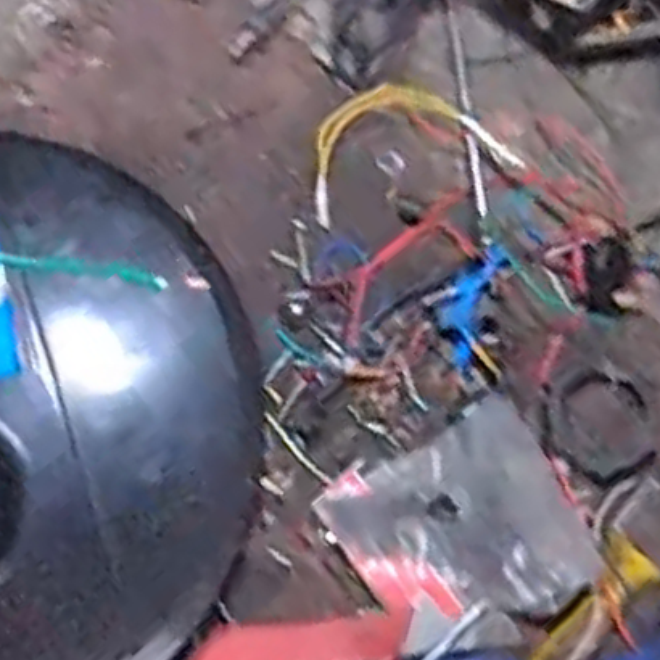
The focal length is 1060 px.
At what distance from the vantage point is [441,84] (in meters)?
0.635

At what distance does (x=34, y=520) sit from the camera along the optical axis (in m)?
0.542

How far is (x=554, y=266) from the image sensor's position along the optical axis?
23.66 inches

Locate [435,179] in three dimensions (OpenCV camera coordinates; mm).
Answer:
(62, -89, 620)

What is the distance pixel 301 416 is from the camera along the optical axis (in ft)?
1.961

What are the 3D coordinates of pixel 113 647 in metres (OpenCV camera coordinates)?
(-0.108, 0.158, 0.535)

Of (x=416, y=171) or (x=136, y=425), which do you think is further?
(x=416, y=171)

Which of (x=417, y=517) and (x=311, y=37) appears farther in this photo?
(x=311, y=37)

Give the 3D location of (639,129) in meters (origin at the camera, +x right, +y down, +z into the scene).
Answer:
(0.187, -0.121, 0.637)

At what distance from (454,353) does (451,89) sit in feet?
0.537

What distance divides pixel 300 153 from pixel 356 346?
0.385 feet

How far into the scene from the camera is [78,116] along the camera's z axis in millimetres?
602

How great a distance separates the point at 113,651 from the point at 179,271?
0.201 metres

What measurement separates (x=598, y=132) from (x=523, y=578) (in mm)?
269

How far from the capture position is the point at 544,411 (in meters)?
0.582

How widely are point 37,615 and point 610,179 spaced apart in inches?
15.52

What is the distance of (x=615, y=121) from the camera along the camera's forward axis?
2.097 feet

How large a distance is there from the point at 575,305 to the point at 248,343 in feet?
0.608

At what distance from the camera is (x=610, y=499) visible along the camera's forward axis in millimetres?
585

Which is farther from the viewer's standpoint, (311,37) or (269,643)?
(311,37)

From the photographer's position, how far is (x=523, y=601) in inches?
22.13
